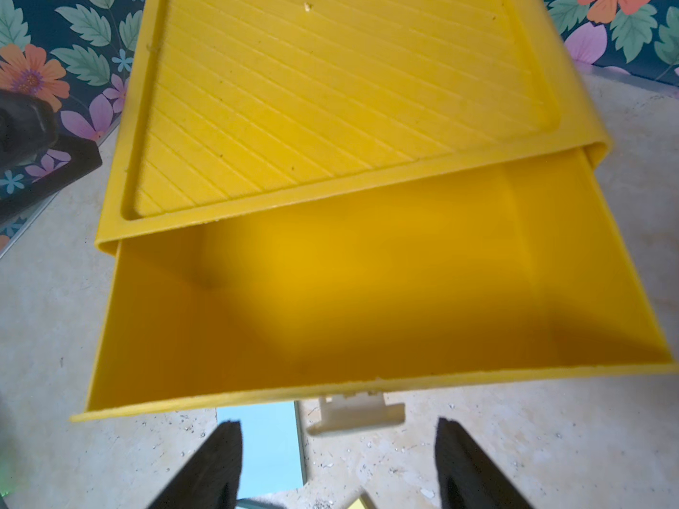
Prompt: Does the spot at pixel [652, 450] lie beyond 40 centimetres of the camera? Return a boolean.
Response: false

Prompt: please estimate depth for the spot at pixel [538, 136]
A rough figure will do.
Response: 11 centimetres

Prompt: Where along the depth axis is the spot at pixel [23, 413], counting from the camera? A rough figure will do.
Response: 35 centimetres

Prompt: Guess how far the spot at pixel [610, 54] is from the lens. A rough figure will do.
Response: 37 centimetres

